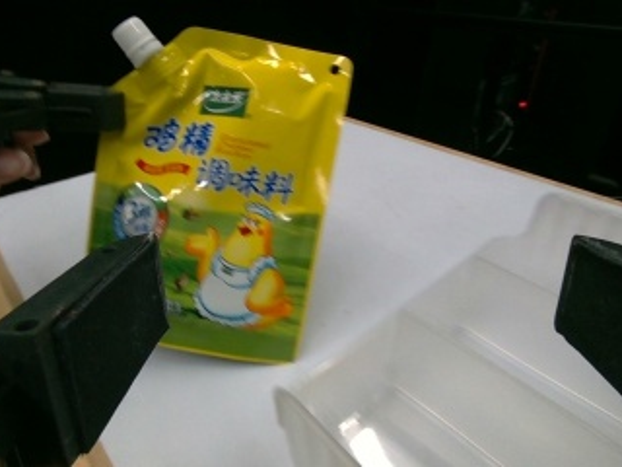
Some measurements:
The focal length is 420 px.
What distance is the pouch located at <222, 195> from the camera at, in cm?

25.6 cm

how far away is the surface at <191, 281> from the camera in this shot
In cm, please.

25.9 cm

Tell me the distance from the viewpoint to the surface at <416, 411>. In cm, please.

24.1 cm

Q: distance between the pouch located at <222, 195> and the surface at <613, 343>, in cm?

21.4 cm

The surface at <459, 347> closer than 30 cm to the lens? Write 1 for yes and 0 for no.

1

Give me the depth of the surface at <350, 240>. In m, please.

0.396 m

